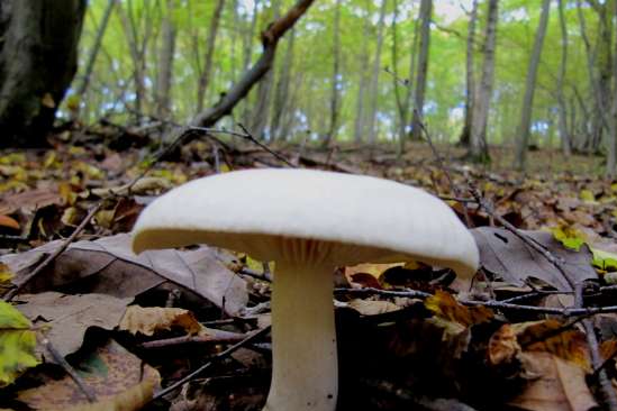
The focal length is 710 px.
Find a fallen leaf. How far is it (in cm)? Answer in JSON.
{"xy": [94, 377], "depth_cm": 19.6}
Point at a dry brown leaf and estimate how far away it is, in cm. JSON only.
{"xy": [71, 316], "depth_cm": 21.8}
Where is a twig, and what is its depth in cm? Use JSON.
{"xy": [212, 362], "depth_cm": 20.5}
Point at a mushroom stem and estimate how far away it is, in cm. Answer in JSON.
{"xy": [302, 357], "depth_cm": 18.9}
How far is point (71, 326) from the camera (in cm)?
21.1
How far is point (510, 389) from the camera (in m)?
0.179
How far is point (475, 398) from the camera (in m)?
0.181
